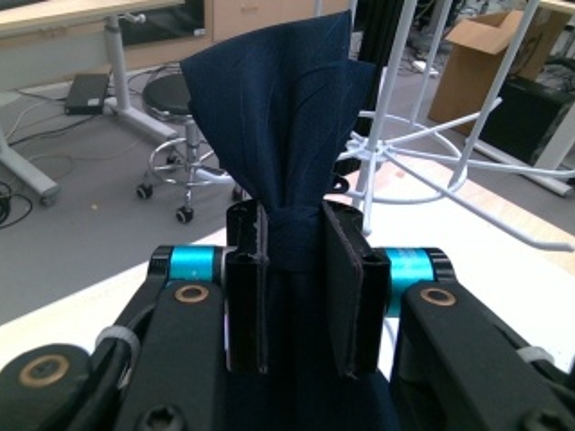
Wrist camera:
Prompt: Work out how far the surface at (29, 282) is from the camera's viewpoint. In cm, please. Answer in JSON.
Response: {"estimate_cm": 111.7}

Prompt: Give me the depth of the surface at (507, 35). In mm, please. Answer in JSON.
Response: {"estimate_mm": 1819}

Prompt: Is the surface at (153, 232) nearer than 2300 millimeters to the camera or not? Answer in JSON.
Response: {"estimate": true}

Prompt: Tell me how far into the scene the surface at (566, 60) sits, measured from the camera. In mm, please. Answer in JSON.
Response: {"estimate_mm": 3105}

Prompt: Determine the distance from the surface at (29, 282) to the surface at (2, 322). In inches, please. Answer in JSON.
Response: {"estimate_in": 5.6}

